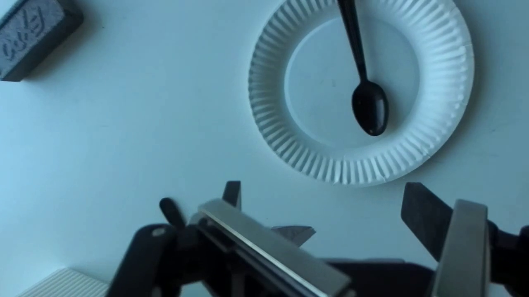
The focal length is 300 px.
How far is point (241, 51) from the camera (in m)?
0.34
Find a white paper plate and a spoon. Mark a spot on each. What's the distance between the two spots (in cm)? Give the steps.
White paper plate: at (415, 36), depth ≈ 30.4 cm
Spoon: at (368, 100), depth ≈ 31.5 cm
Difference across the image ≈ 7.6 cm
Depth difference = 31.5 - 30.4 = 1.1 cm
Straight-line distance = √(difference across the image² + depth difference²) = √(7.6² + 1.1²) = 7.7 cm
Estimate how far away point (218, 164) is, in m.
0.37
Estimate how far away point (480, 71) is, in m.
0.30
